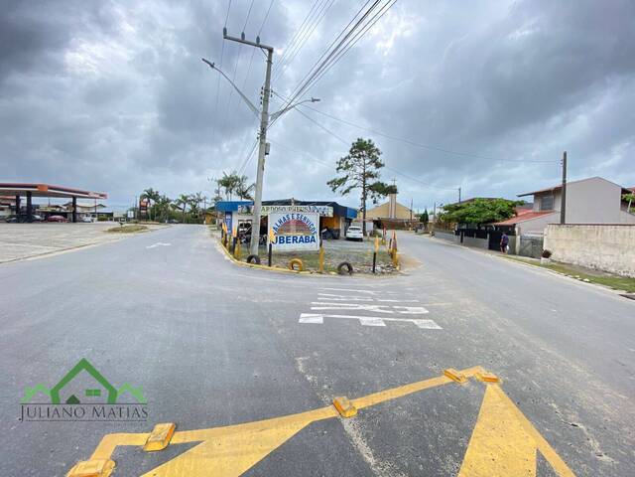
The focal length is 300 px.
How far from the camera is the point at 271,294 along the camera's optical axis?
24.3ft

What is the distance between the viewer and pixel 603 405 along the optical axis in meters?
3.17

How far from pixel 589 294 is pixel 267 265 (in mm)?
11512

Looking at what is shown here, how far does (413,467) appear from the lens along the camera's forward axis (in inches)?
86.6

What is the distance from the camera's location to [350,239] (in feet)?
106

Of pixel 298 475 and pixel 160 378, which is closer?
pixel 298 475

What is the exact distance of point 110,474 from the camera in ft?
6.62

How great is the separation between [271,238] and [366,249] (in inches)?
411

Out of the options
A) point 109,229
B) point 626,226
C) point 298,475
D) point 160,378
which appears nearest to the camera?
point 298,475

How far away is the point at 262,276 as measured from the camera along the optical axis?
9.98 m

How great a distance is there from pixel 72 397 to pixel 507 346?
225 inches

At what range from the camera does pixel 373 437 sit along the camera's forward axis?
2496 mm

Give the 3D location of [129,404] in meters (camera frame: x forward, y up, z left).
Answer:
(2.84, -1.59, 1.80)

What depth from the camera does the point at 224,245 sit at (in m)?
19.2

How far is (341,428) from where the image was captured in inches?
102

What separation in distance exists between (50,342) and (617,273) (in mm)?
21566

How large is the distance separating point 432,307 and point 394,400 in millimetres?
4294

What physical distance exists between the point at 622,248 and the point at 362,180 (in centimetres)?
2707

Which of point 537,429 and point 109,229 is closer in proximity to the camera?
point 537,429

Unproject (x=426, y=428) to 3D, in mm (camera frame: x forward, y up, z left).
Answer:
(2635, -1688, -965)

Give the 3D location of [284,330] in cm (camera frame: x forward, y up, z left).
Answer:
(491, -152, 55)

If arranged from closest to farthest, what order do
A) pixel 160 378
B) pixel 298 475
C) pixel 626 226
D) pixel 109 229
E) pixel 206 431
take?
pixel 298 475 < pixel 206 431 < pixel 160 378 < pixel 626 226 < pixel 109 229

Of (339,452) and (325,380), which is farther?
(325,380)
